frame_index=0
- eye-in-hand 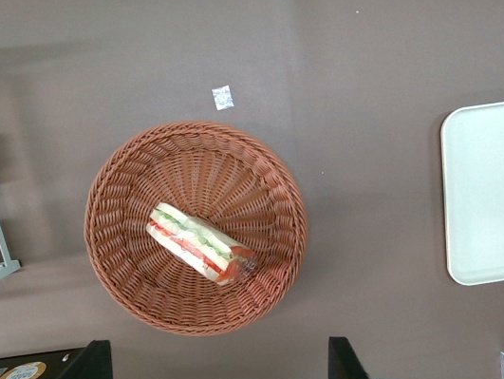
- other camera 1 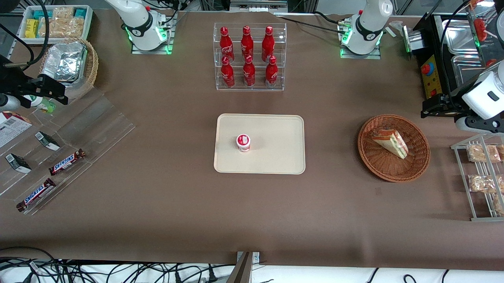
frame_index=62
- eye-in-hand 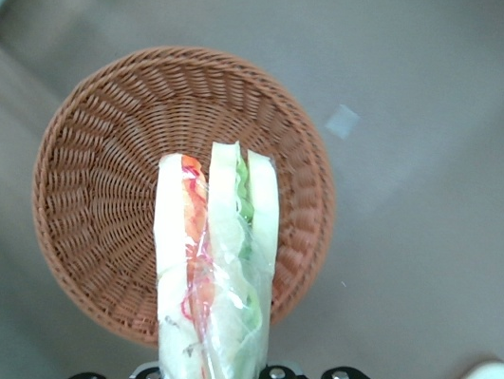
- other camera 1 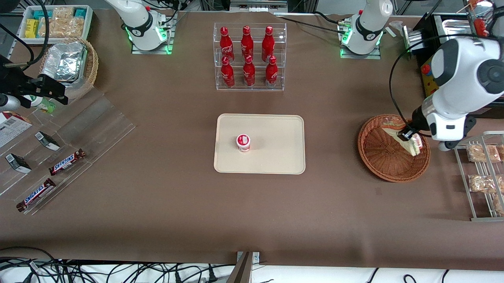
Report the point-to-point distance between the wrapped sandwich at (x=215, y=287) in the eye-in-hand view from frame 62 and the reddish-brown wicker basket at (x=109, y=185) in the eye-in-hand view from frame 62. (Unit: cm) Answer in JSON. {"estimate_cm": 31.2}
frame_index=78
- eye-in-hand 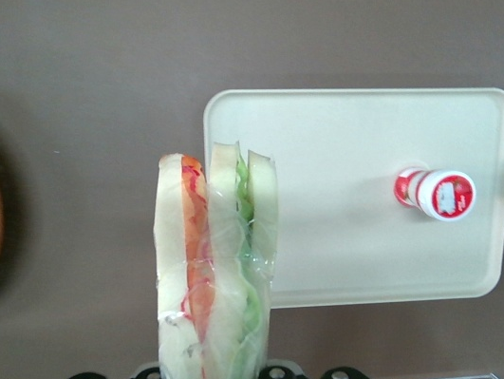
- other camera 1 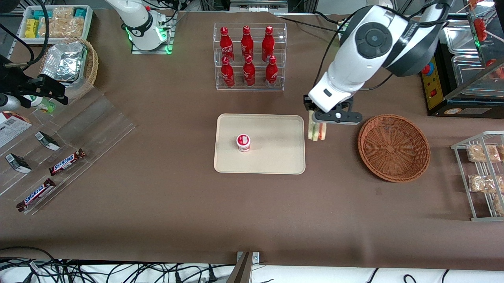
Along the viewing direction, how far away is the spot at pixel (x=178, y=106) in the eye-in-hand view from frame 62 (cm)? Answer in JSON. {"estimate_cm": 38.8}
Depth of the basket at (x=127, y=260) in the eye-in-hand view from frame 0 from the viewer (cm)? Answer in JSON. {"estimate_cm": 52.6}
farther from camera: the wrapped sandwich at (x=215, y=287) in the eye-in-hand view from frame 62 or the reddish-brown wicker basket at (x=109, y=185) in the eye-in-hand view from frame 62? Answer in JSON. {"estimate": "reddish-brown wicker basket"}
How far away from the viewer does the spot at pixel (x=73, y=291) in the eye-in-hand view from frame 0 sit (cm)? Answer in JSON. {"estimate_cm": 54.7}
